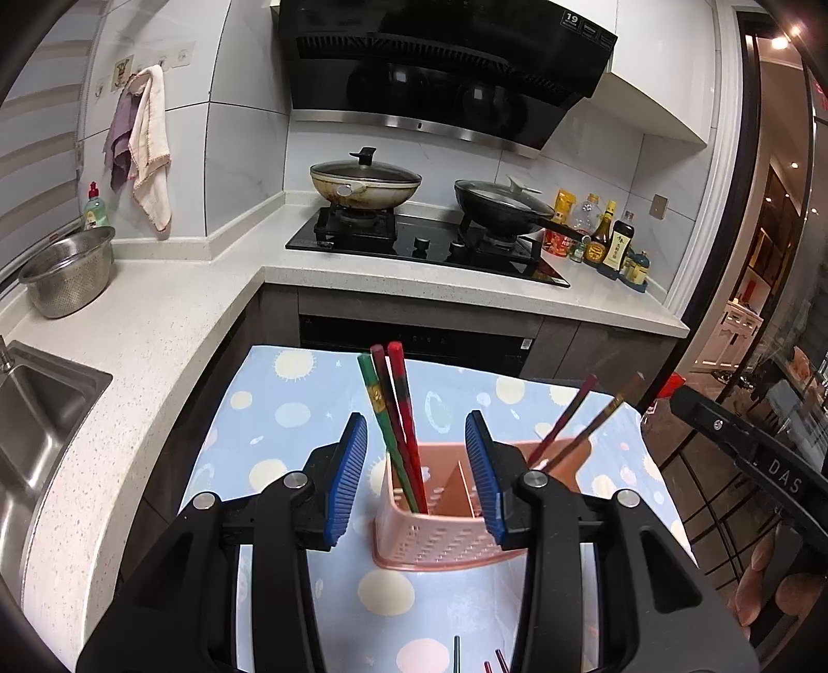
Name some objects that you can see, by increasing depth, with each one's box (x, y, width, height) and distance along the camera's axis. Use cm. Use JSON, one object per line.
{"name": "red chopstick", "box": [387, 342, 40, 163], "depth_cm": 18.0}
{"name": "red chopstick", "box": [370, 344, 57, 169], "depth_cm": 18.8}
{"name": "green chopstick", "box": [358, 354, 62, 160], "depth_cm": 19.2}
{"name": "pink plastic utensil holder", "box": [372, 441, 220, 131], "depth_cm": 20.7}
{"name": "red chopstick", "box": [527, 374, 71, 94], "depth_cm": 24.0}
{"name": "black wok", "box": [455, 177, 127, 63], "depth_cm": 79.0}
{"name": "black gas stove", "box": [286, 206, 285, 82], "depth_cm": 85.7}
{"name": "dark sauce bottle", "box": [597, 211, 37, 69], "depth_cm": 93.0}

